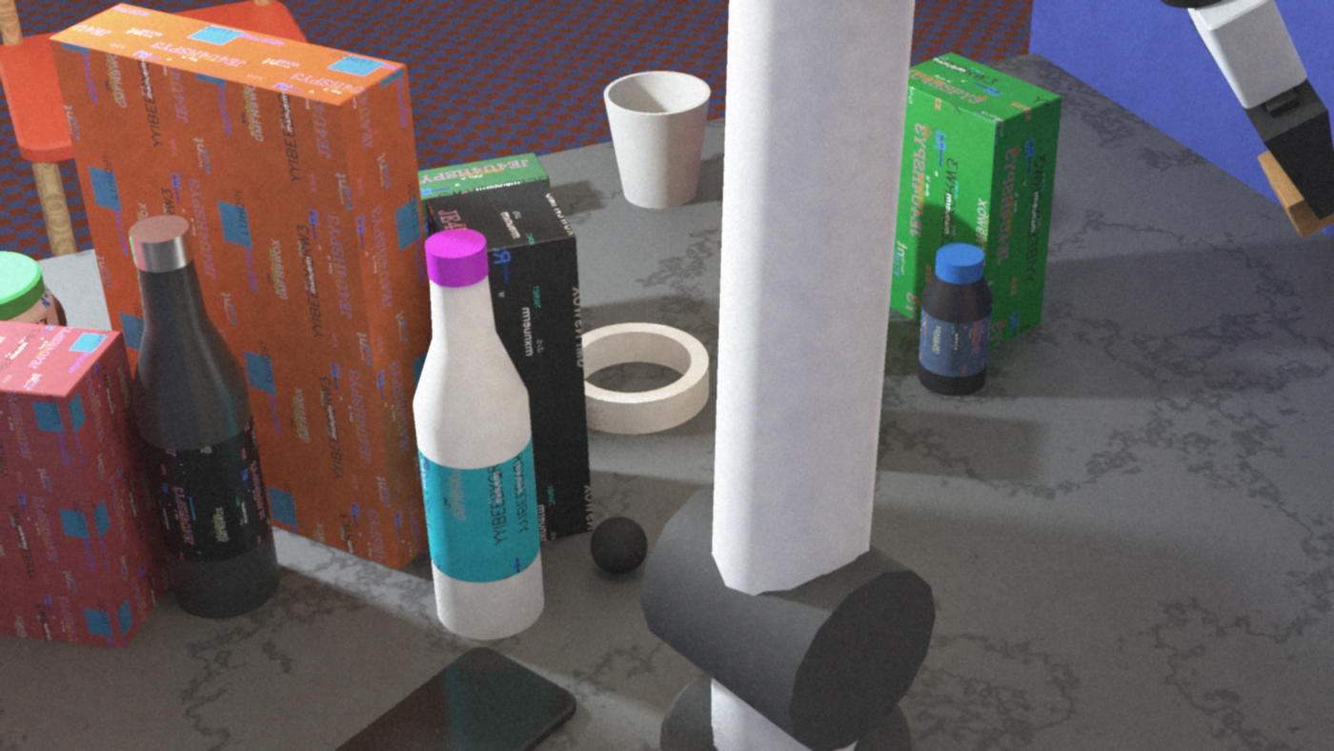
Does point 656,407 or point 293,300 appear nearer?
point 293,300

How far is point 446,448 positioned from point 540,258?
117 millimetres

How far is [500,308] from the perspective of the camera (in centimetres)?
100.8

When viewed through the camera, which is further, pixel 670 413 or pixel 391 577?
pixel 670 413

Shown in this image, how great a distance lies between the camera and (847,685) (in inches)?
32.85

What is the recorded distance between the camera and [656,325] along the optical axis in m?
1.258

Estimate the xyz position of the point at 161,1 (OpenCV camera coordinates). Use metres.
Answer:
(-1.143, -0.846, 4.221)

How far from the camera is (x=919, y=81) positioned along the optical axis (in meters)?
1.226

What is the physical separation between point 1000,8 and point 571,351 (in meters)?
3.219

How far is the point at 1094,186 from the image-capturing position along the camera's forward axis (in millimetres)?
1468

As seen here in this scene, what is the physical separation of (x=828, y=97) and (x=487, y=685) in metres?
0.417

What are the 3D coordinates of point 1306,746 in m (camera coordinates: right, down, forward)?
(0.322, 0.187, 0.940)

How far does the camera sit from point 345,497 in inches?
42.15

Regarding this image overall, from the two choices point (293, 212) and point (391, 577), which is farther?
point (391, 577)

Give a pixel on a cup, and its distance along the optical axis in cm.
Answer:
(657,139), 141.3 cm

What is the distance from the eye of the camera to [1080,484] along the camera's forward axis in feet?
3.719

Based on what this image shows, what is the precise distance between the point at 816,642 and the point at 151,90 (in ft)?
1.528

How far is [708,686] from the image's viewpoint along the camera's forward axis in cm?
93.7
